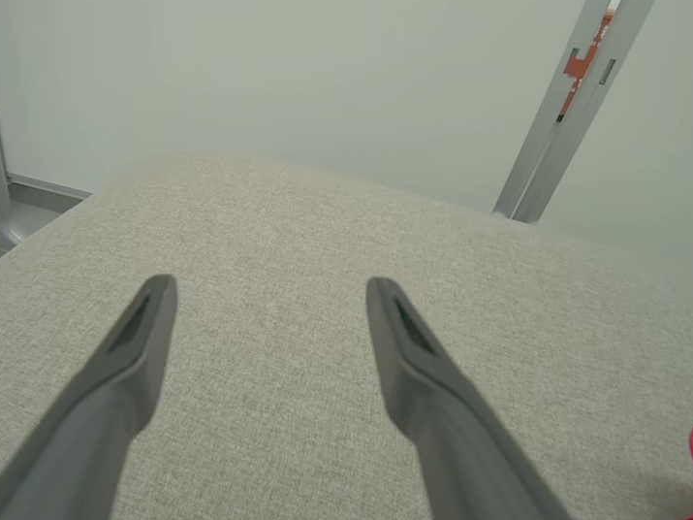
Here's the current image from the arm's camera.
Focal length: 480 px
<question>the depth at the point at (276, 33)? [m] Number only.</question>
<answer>0.74</answer>
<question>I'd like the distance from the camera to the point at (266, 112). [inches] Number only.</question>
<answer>32</answer>
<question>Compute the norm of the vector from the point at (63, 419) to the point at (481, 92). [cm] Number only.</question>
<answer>79</answer>
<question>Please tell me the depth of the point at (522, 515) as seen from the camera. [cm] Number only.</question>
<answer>6</answer>
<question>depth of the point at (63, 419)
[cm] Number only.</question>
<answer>6</answer>
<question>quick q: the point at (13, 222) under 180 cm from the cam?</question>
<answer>Yes</answer>
